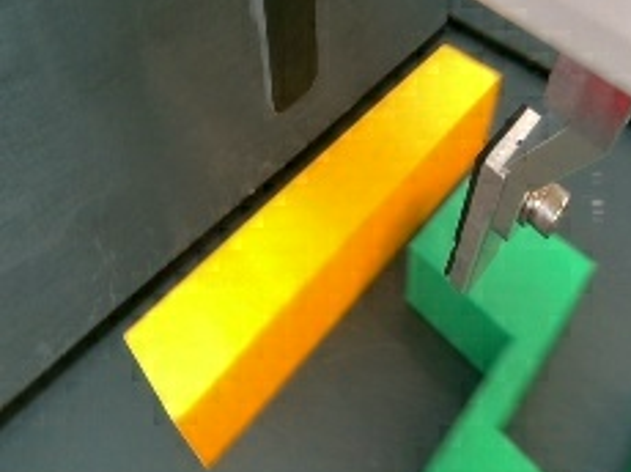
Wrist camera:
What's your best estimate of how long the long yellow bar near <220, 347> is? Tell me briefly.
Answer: That's around 0.20 m.
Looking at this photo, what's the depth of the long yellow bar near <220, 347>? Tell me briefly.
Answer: Estimated at 0.16 m.
